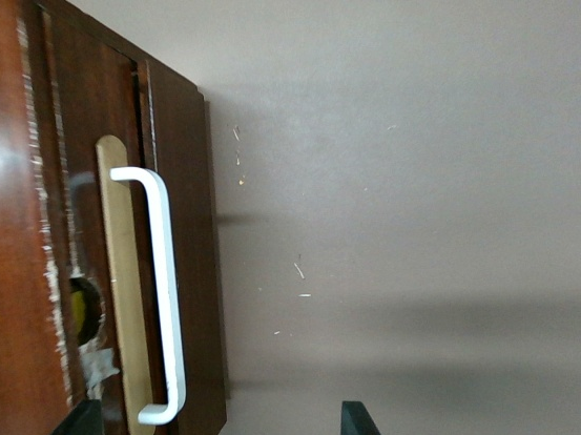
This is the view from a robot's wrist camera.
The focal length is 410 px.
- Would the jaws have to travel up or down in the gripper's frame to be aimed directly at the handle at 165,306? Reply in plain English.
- In the end effector's frame, pointing straight at the handle at 165,306 requires the gripper to move up.
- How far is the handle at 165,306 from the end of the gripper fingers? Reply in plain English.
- Right now, the handle at 165,306 is 9.6 centimetres from the gripper tips.
